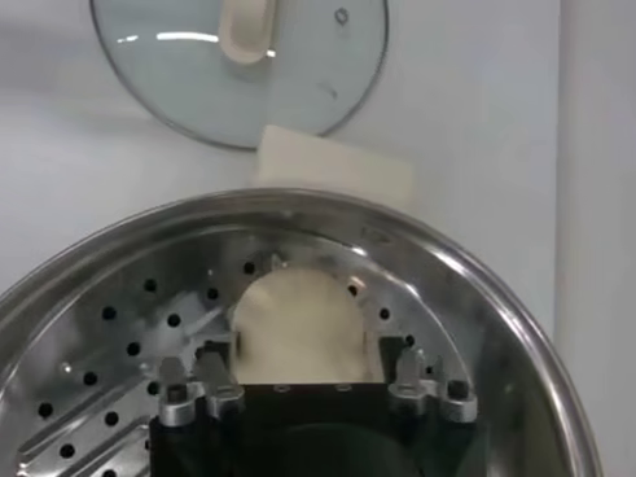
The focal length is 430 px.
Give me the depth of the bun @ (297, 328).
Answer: About 23.0 centimetres
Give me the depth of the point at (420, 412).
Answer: About 15.2 centimetres
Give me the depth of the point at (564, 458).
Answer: About 20.8 centimetres
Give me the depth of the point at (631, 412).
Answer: About 47.1 centimetres
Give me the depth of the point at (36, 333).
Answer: About 19.4 centimetres
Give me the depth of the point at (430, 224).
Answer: About 43.3 centimetres
